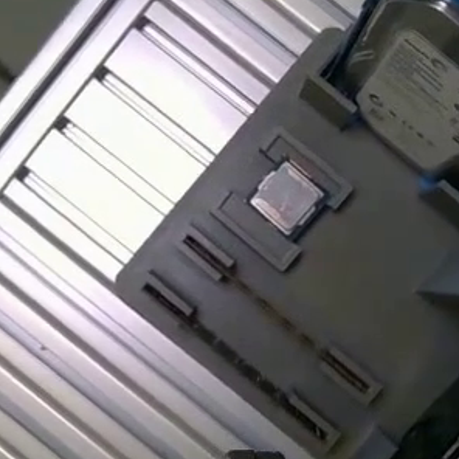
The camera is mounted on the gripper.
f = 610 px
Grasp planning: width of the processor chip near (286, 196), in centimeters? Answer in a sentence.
The span of the processor chip near (286, 196) from edge to edge is 3.6cm.
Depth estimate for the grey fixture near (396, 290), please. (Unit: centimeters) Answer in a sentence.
The range from the camera to the grey fixture near (396, 290) is 36.4cm.
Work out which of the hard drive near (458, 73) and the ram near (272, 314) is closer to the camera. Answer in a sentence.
In the comparison between the hard drive near (458, 73) and the ram near (272, 314), the closer to the camera is the hard drive.
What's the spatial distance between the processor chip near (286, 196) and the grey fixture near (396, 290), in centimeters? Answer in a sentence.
Measured in 3D, the distance from the processor chip near (286, 196) to the grey fixture near (396, 290) is 8.7cm.
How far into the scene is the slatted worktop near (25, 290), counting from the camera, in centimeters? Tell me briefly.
The depth of the slatted worktop near (25, 290) is 37.9cm.
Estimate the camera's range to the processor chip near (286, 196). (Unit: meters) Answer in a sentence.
From where the picture was taken, the processor chip near (286, 196) is about 0.354m away.
